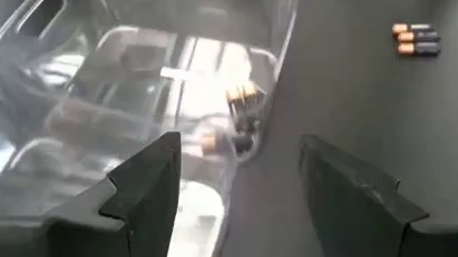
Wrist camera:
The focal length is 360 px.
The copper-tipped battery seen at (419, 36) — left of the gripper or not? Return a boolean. False
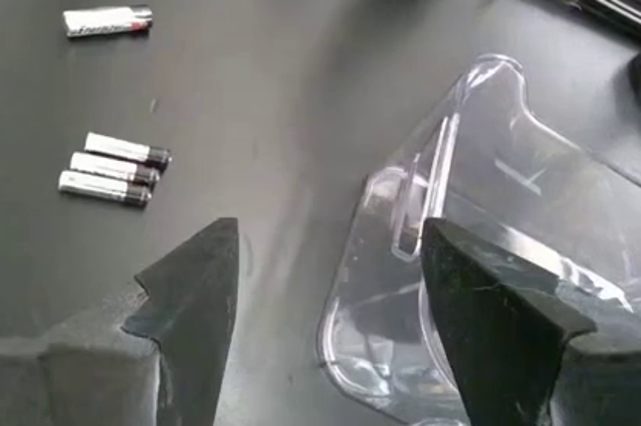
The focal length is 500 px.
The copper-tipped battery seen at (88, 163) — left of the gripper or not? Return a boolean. True
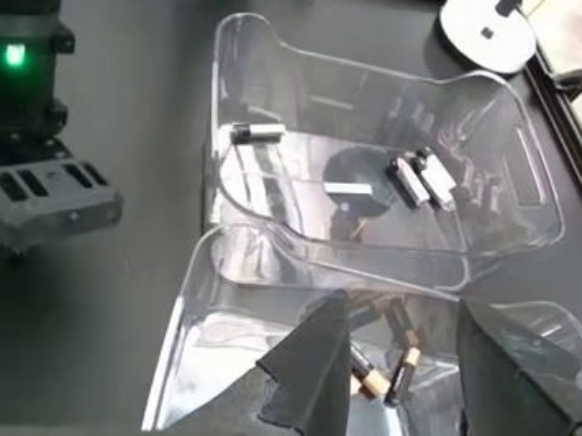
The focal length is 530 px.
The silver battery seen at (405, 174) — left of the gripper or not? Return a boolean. False
